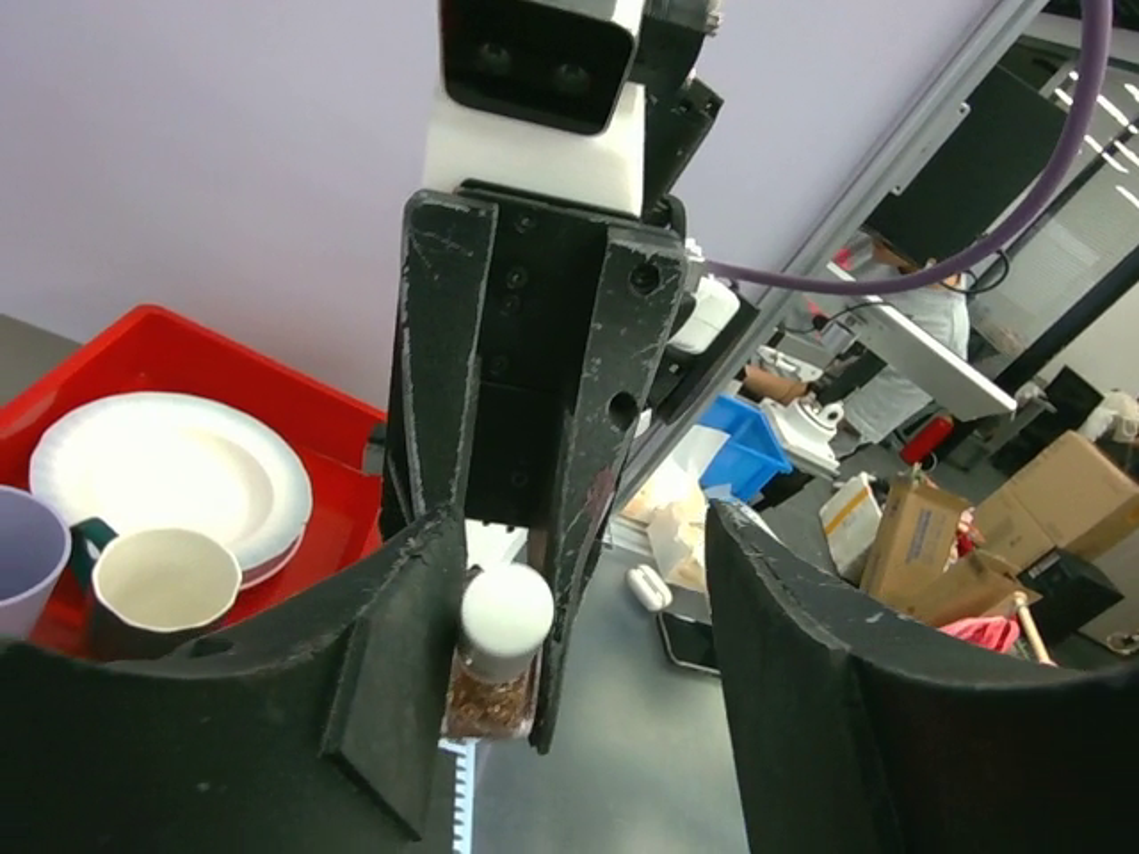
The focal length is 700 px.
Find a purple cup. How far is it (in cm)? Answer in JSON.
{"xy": [32, 532], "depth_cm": 41.5}
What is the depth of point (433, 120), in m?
0.175
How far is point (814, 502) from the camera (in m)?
3.380
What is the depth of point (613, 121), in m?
0.176
